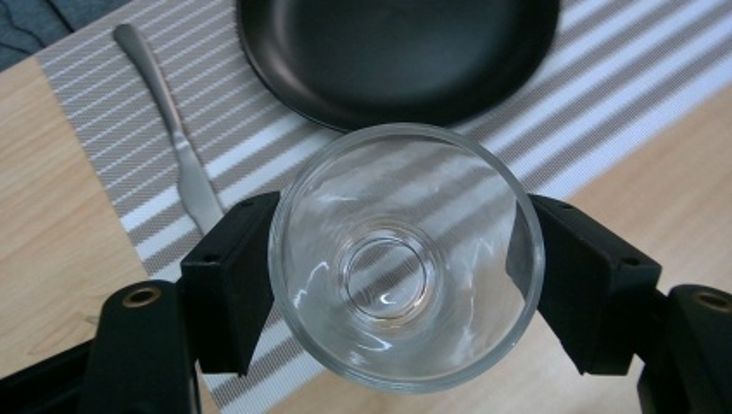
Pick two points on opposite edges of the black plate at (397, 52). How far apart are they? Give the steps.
True size ~ 17.6 cm
Edge pixels: (252, 65), (537, 65)
Apparent size = 537 - 252 = 285 px
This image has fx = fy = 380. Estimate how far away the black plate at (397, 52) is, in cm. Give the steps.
Depth = focal length * true size / apparent size = 380 * 17.6 / 285 = 23.5 cm
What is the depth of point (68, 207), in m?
0.244
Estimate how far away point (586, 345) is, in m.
0.077
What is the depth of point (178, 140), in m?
0.248
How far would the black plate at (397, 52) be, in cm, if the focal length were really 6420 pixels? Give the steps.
Depth = focal length * true size / apparent size = 6420 * 17.6 / 285 = 396.5 cm
